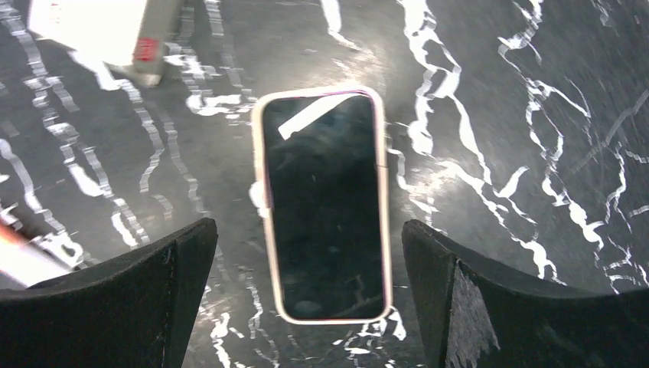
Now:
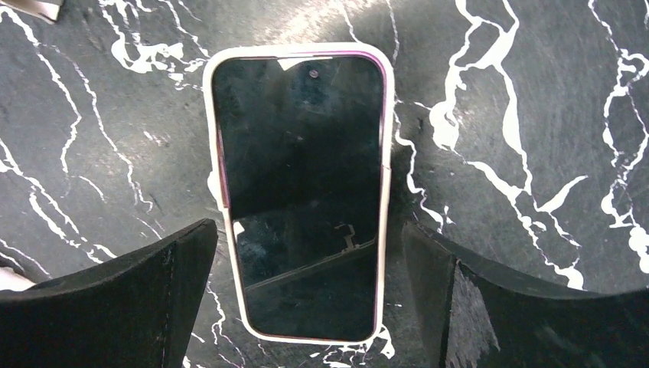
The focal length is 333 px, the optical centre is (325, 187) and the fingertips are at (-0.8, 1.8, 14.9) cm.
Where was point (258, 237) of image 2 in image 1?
[291, 230]
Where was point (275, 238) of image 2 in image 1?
[304, 229]
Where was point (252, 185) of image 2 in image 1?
[288, 189]
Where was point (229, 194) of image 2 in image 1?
[272, 197]
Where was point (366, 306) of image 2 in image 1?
[377, 285]
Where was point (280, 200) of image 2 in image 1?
[307, 199]
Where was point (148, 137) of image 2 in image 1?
[209, 161]
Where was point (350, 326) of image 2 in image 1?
[365, 304]
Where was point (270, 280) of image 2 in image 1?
[299, 267]
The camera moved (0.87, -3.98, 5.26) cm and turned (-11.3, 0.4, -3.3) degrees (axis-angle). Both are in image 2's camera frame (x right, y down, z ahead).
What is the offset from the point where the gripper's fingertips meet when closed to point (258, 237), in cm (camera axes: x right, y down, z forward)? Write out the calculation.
Match in image 1: (291, 230)
Lens distortion: small
Without the rotation = (291, 230) rotated by (11.3, -0.4, 3.3) degrees = (288, 162)
Shift in y = 162 − 237 = -75 px
Pixels from centre = 162 − 187 = -25 px
Depth = (focal length × move down − pixels from centre × move ahead) ÷ shift = (333 × (-3.98) − (-25) × 5.26) ÷ (-75) = (-1325.34 − (-131.5)) ÷ (-75) = -1193.84 ÷ (-75) = 15.9 cm
Right of the camera = (x − centre x) × depth ÷ focal length = (258 − 325) × 15.9 ÷ 333 = -3.2 cm
Down from the camera = (y − centre y) × depth ÷ focal length = (237 − 187) × 15.9 ÷ 333 = 2.4 cm
Offset = (right, down, depth) − fingertips = (-3.2, 2.4, 15.9) − (-0.8, 1.8, 14.9) = (-2.4, 0.6, 1.0) cm
Between the fingers? maybe
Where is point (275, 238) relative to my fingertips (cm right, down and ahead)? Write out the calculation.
Match in image 1: (304, 229)
Lens distortion: small
Without the rotation = (304, 229) rotated by (11.3, -0.4, 3.3) degrees = (301, 162)
Shift in y = 162 − 238 = -76 px
Pixels from centre = 162 − 187 = -25 px
Depth = (focal length × move down − pixels from centre × move ahead) ÷ shift = (333 × (-3.98) − (-25) × 5.26) ÷ (-76) = (-1325.34 − (-131.5)) ÷ (-76) = -1193.84 ÷ (-76) = 15.7 cm
Right of the camera = (x − centre x) × depth ÷ focal length = (275 − 325) × 15.7 ÷ 333 = -2.4 cm
Down from the camera = (y − centre y) × depth ÷ focal length = (238 − 187) × 15.7 ÷ 333 = 2.4 cm
Offset = (right, down, depth) − fingertips = (-2.4, 2.4, 15.7) − (-0.8, 1.8, 14.9) = (-1.6, 0.6, 0.8) cm
Between the fingers? maybe
